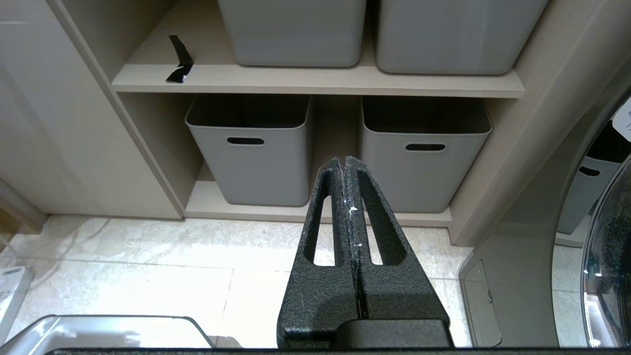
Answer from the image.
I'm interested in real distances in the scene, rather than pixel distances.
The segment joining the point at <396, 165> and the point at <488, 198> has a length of 9.0 inches.
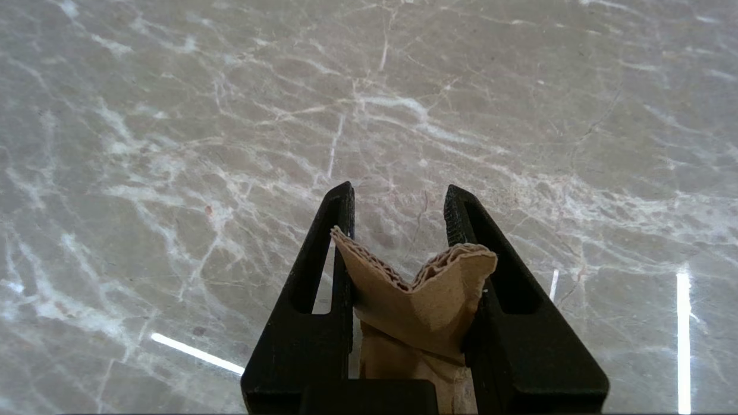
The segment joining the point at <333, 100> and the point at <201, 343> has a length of 4.5 inches.
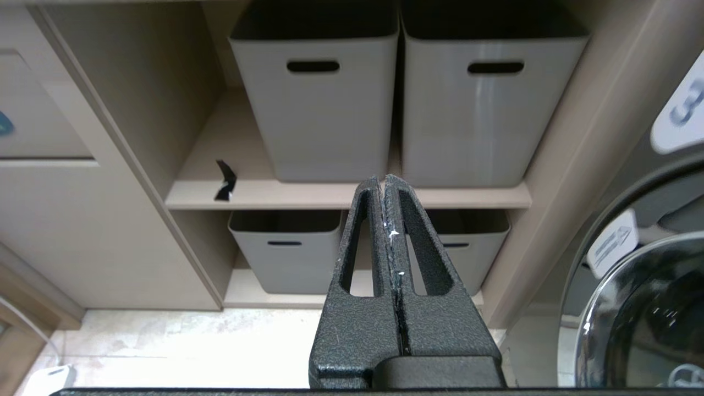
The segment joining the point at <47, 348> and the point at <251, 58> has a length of 41.8 inches.
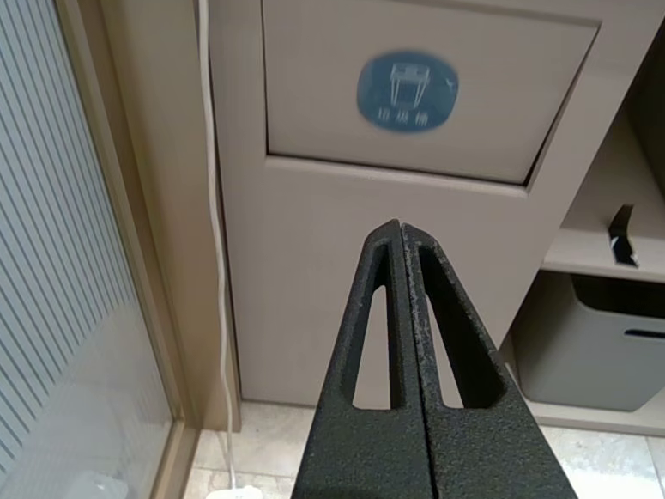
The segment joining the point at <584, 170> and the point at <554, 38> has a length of 6.5 inches.
